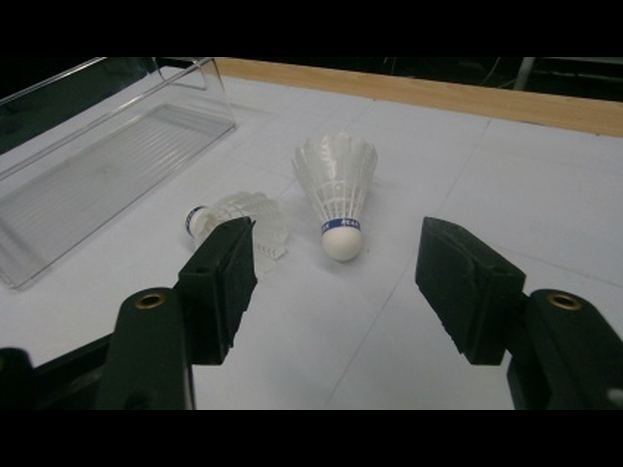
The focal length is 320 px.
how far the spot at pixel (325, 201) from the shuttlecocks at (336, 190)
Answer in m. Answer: Approx. 0.01 meters
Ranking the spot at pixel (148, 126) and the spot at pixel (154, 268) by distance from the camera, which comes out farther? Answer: The spot at pixel (148, 126)
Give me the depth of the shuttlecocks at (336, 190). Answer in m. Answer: Approx. 0.21 meters
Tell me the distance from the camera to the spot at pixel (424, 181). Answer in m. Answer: Approx. 0.25 meters
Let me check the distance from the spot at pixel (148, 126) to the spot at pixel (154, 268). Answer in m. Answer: Approx. 0.23 meters
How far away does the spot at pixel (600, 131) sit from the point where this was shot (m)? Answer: Approx. 0.27 meters
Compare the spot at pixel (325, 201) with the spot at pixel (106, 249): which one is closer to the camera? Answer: The spot at pixel (325, 201)
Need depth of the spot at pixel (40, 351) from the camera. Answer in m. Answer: Approx. 0.20 meters
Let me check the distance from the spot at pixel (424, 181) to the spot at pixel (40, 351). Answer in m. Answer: Approx. 0.29 meters
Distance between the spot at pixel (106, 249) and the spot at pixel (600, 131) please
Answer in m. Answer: Approx. 0.43 meters
